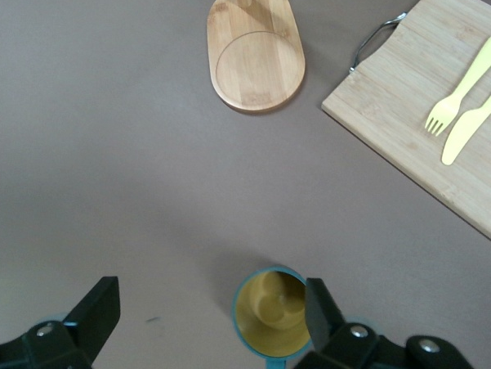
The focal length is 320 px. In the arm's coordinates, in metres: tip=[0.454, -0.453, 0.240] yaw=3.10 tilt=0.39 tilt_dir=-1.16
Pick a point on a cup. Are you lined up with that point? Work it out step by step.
Cup: at (274, 312)
Where the gripper would land: (259, 274)
Offset right in the image: about 0.016 m
Offset up in the image: about -0.044 m
Image right, in the arm's axes = (cos(yaw), sin(yaw)) = (cos(3.10), sin(3.10)) = (-0.999, 0.042)
Image up, in the arm's axes = (-sin(yaw), cos(yaw)) = (-0.042, -0.999)
Move = offset right * image right + offset up * image up = 0.016 * (-0.999, 0.042) + (-0.044) * (-0.042, -0.999) = (-0.014, 0.045) m
New position = tip + move = (0.454, -0.453) + (-0.014, 0.045) = (0.440, -0.408) m
Distance to move = sqrt((-0.014)^2 + 0.045^2) = 0.047 m
Lined up (within 0.02 m)? 0.047 >= 0.02, so no
